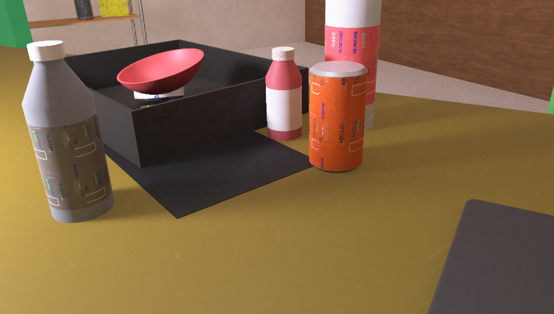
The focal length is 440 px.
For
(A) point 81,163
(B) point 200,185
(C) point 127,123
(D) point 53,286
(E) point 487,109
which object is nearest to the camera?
(D) point 53,286

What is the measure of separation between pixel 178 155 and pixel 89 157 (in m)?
0.165

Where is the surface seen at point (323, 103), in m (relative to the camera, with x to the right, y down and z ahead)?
(0.052, -0.061, 0.498)

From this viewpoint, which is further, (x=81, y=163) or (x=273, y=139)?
(x=273, y=139)

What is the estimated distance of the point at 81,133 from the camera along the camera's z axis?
42.0cm

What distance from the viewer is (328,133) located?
1.670 feet

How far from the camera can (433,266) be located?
0.372m

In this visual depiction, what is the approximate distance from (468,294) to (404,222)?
0.381 ft

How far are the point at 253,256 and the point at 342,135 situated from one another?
18.8 cm

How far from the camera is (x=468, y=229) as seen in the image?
15.72 inches

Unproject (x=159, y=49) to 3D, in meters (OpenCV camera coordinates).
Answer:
(-0.253, -0.230, 0.950)

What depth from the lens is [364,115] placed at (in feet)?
1.698

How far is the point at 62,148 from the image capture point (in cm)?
41.5

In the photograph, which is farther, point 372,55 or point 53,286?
point 372,55

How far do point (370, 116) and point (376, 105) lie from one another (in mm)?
120

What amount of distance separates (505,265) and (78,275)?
13.74 inches

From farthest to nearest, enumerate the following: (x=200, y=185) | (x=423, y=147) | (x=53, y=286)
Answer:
(x=423, y=147), (x=200, y=185), (x=53, y=286)

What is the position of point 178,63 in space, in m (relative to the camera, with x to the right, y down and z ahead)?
(-0.167, -0.157, 0.747)

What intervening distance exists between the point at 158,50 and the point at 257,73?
275mm

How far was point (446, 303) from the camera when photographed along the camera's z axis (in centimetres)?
31.7

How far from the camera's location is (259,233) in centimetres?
42.2

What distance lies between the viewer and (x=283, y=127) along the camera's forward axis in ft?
2.031

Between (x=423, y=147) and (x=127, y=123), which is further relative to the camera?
(x=423, y=147)
